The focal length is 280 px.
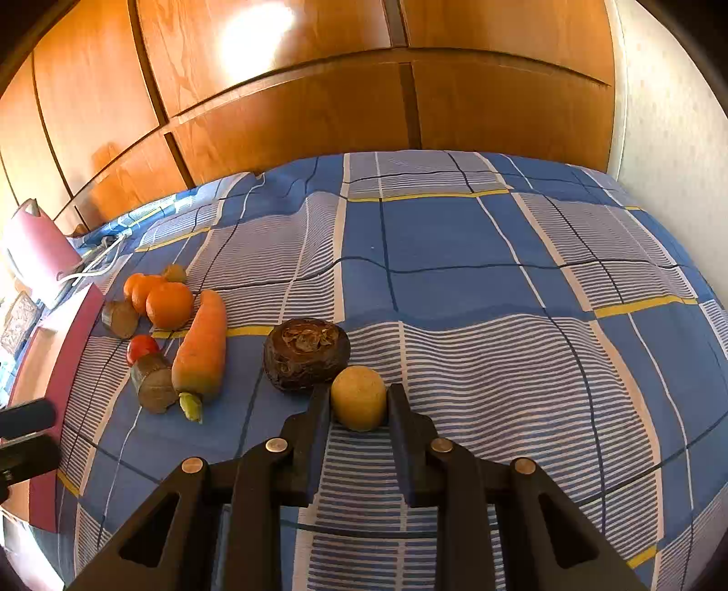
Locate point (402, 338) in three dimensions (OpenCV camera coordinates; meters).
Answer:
(0.023, 0.011, 0.144)

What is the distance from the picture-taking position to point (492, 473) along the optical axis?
0.221 ft

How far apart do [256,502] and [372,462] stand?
6.1 cm

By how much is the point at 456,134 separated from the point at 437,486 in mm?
434

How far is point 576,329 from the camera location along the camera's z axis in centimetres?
12.9

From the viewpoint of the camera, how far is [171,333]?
0.189 metres

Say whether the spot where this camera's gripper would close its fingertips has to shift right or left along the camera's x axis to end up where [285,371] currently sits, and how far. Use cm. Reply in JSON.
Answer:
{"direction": "left", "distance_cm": 3.5}

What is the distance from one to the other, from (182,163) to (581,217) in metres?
0.586

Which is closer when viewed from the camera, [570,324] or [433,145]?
[570,324]

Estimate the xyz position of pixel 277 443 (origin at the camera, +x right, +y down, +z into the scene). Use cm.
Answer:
(-2.5, 3.9, 7.7)

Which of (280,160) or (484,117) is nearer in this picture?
(484,117)

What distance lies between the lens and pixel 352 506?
0.093 metres

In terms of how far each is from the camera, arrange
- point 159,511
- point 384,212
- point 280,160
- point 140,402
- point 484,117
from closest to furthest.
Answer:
point 159,511 < point 140,402 < point 384,212 < point 484,117 < point 280,160

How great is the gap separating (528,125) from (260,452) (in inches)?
19.69

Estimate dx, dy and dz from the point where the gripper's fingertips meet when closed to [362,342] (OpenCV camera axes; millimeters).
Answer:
(1, -24, 17)

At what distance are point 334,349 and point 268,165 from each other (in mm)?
383

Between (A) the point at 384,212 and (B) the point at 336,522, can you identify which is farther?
(A) the point at 384,212

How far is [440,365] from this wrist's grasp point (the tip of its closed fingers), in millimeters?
42

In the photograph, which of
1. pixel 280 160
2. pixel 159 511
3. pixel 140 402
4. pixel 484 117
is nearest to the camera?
pixel 159 511

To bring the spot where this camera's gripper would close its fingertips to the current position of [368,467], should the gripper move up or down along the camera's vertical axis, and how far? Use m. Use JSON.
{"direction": "down", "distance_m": 0.025}

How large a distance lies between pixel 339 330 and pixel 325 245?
8.7cm

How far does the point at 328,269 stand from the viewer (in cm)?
18.6

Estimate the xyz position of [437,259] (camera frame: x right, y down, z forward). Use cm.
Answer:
(5.6, -4.0, 18.8)

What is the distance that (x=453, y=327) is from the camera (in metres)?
0.148

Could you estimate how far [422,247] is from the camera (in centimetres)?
20.0

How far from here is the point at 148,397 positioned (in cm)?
12.6

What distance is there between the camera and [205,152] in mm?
356
